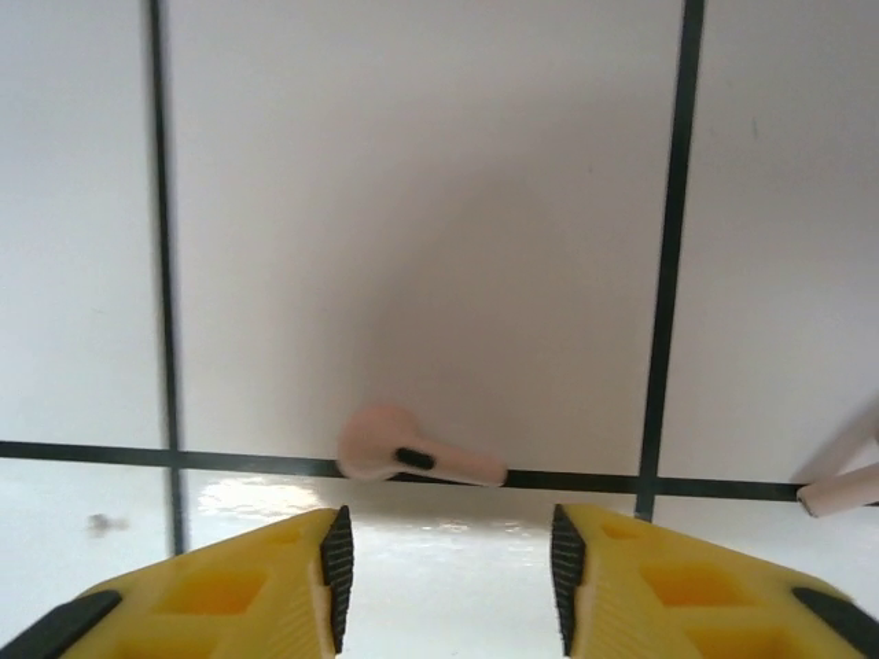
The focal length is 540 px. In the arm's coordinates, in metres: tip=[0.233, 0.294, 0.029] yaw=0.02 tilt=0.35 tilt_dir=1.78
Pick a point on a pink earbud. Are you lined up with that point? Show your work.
Pink earbud: pixel (412, 456)
Where the gripper would land: (456, 489)
Offset right in the picture ≈ -0.009 m
Offset up in the picture ≈ 0.007 m
Picture right, in the arm's axes = (cos(yaw), sin(yaw)) = (cos(0.02), sin(0.02)) = (1.000, 0.020)
Picture up, in the arm's axes = (-sin(yaw), cos(yaw)) = (-0.020, 1.000)
Move = offset right × picture right + offset up × picture up = -0.009 × (1.000, 0.020) + 0.007 × (-0.020, 1.000) = (-0.009, 0.007) m
New position = tip + move = (0.233, 0.294) + (-0.009, 0.007) = (0.224, 0.301) m
Distance to move = √((-0.009)² + 0.007²) = 0.011 m
Lined up (within 0.02 m)? 0.011 < 0.02, so yes
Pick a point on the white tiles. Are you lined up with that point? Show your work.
White tiles: pixel (412, 206)
Where the gripper would land: (456, 489)
Offset right in the picture ≈ -0.007 m
Offset up in the picture ≈ 0.057 m
Picture right, in the arm's axes = (cos(yaw), sin(yaw)) = (cos(0.02), sin(0.02)) = (1.000, 0.020)
Picture up, in the arm's axes = (-sin(yaw), cos(yaw)) = (-0.020, 1.000)
Move = offset right × picture right + offset up × picture up = -0.007 × (1.000, 0.020) + 0.057 × (-0.020, 1.000) = (-0.008, 0.057) m
New position = tip + move = (0.233, 0.294) + (-0.008, 0.057) = (0.225, 0.351) m
Distance to move = √((-0.008)² + 0.057²) = 0.058 m
Lined up (within 0.02 m)? 0.058 ≥ 0.02, so no
